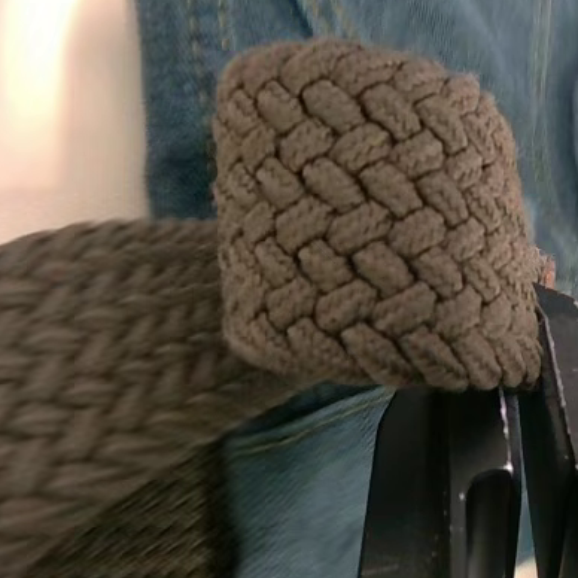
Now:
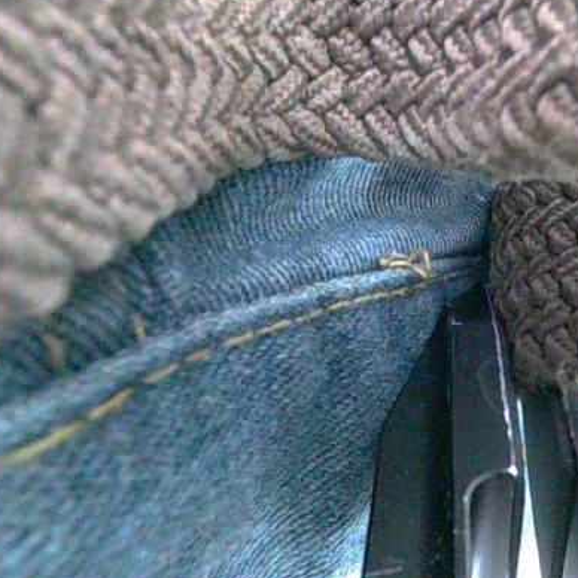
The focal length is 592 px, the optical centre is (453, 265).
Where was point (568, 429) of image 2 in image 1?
on the gripper
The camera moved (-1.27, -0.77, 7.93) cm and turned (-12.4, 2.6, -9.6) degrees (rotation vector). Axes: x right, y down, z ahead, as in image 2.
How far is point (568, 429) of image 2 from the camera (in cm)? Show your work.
Same point in image 1: it moves with the camera, so can't triangulate
Depth ≈ 6.2 cm
